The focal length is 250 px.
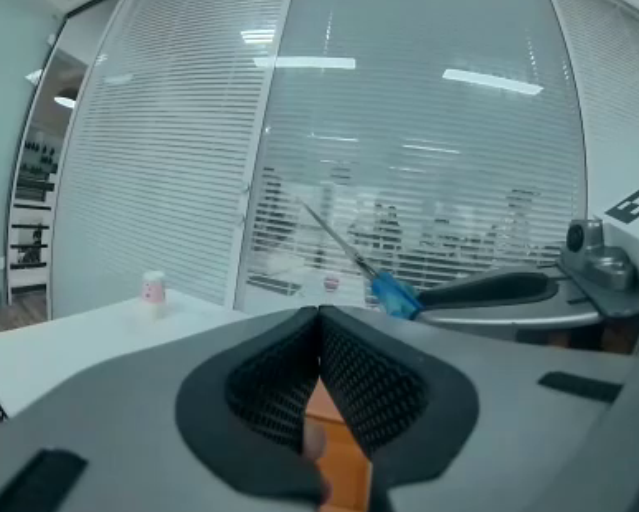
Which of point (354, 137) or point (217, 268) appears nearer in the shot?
point (354, 137)

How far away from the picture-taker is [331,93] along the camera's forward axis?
0.648m

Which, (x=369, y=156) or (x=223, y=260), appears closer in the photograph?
(x=369, y=156)

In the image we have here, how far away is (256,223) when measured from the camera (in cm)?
72.8

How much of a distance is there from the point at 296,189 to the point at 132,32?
1.234 meters

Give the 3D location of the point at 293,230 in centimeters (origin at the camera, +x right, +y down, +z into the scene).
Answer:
(-7.6, -7.2, 71.6)

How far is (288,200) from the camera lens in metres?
0.707

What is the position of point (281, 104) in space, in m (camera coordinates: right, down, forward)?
(-0.119, -0.466, 0.672)

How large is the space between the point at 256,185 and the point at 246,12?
2.396 ft

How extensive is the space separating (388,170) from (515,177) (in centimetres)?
39.4

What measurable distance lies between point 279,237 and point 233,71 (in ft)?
1.999

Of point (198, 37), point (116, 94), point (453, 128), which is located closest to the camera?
point (453, 128)

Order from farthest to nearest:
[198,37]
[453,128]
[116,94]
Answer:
[116,94]
[198,37]
[453,128]

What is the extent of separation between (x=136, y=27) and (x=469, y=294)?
162.3cm

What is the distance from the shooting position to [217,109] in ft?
2.318

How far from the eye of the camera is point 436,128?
0.621 meters

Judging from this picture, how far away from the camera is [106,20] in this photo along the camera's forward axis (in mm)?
782

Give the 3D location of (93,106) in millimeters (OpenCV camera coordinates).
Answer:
(-1103, -648, 788)

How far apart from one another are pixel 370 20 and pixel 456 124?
1.539ft

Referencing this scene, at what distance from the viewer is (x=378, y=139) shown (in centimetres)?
65.0

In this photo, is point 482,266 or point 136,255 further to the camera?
point 136,255

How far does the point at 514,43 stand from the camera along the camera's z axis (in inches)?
20.91

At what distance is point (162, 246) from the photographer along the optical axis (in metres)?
0.786
